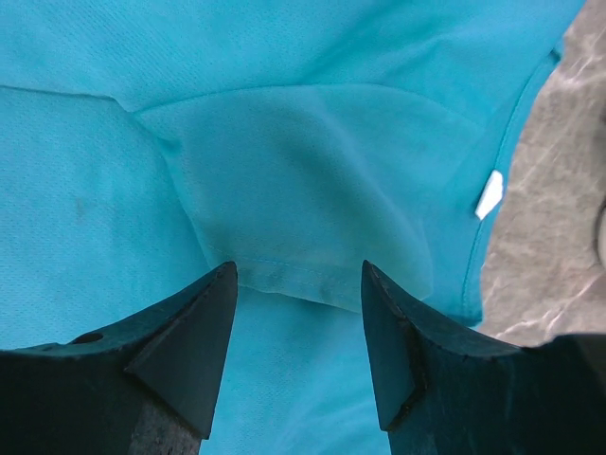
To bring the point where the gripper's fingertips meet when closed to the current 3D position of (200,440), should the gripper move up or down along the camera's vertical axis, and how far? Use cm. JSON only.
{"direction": "down", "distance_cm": 4.1}

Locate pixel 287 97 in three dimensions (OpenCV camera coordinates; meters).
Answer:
(-0.009, -0.051, 0.148)

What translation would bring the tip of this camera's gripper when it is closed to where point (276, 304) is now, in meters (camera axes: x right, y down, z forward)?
(-0.012, 0.022, 0.041)

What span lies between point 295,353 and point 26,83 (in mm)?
166

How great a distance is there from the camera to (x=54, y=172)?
13.4 centimetres

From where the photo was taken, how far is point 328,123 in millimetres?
157

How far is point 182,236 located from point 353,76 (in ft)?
0.336

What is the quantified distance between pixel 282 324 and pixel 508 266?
16.9 centimetres

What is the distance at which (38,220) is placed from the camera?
0.447 feet

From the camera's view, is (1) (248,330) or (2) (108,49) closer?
(2) (108,49)

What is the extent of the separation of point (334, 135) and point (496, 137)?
11.4 centimetres

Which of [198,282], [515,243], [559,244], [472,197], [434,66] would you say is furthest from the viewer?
[559,244]

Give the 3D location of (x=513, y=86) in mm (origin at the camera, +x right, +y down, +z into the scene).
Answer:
(110, -75, 199)

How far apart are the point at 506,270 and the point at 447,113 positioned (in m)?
0.132

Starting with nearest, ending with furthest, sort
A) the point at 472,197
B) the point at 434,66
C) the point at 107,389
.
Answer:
the point at 107,389 → the point at 434,66 → the point at 472,197

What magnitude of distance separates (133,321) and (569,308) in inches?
13.69

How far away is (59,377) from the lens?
0.047 metres

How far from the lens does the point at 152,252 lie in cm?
15.7

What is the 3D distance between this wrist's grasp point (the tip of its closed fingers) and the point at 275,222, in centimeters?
2.7

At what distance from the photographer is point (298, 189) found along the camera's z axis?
164 mm

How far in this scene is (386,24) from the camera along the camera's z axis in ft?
0.536

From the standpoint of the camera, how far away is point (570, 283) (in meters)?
0.301

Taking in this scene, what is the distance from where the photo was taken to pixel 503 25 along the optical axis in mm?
181

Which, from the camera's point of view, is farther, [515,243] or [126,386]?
[515,243]

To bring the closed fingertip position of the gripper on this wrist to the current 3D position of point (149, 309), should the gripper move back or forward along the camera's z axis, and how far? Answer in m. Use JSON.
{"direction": "back", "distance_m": 0.053}

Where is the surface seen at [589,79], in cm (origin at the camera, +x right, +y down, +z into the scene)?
(17.7, -9.3, 23.4)
